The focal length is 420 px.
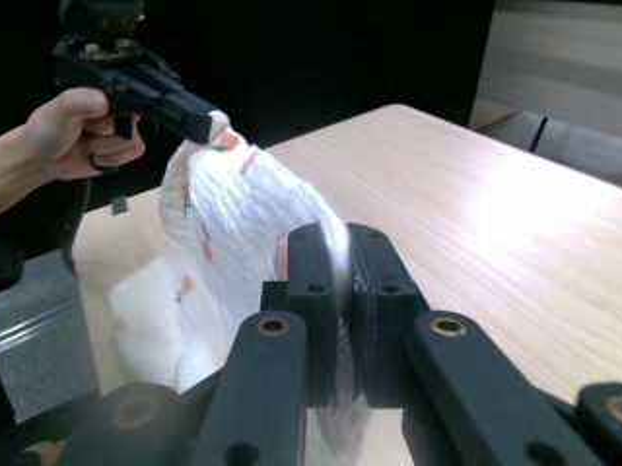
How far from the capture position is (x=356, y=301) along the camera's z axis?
0.289ft

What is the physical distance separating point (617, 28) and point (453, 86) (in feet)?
1.57

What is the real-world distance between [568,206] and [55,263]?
1717 millimetres

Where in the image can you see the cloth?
(216,233)

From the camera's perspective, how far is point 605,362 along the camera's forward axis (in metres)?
0.33

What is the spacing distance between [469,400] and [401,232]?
1.440 ft

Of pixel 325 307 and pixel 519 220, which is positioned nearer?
pixel 325 307

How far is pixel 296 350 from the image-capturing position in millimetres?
64

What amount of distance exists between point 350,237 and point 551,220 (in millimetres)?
445

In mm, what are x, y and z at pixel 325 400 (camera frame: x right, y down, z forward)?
(3, 32, 80)

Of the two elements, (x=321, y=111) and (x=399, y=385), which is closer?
(x=399, y=385)

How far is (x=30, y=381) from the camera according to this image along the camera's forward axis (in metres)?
1.17

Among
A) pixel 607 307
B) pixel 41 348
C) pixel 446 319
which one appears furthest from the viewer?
pixel 41 348

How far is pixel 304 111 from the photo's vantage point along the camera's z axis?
1.31 meters

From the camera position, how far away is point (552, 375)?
32.6 centimetres

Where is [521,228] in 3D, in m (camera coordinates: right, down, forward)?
(0.230, -0.005, 0.467)

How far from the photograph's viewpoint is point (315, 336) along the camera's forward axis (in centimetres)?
7.7

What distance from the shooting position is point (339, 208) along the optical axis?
53.4 cm
